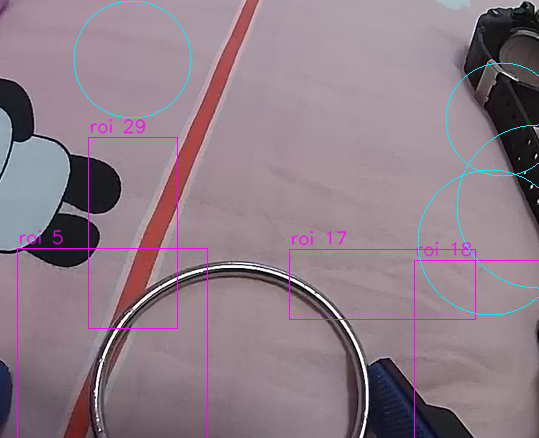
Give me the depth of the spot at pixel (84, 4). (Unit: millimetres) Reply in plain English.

The photo places the spot at pixel (84, 4) at a depth of 174 mm.

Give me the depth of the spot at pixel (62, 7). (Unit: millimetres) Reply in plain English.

The estimated depth of the spot at pixel (62, 7) from the camera is 171 mm.

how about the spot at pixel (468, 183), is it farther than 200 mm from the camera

no

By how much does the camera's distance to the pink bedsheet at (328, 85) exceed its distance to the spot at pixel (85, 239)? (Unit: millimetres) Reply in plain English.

How much farther the pink bedsheet at (328, 85) is than the spot at pixel (85, 239) from the camera: 52 mm.

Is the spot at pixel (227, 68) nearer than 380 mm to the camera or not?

yes

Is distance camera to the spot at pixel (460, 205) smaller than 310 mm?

yes

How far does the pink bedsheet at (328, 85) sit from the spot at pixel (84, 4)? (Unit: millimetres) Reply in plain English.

Straight-line distance, the spot at pixel (84, 4) to the pink bedsheet at (328, 85): 120 mm.

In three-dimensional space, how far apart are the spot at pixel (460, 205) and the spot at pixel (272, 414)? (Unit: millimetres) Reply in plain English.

A string stretched from the spot at pixel (460, 205) to the spot at pixel (272, 414) would measure 99 mm.

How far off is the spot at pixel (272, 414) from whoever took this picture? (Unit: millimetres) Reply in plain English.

The spot at pixel (272, 414) is at a depth of 100 mm.

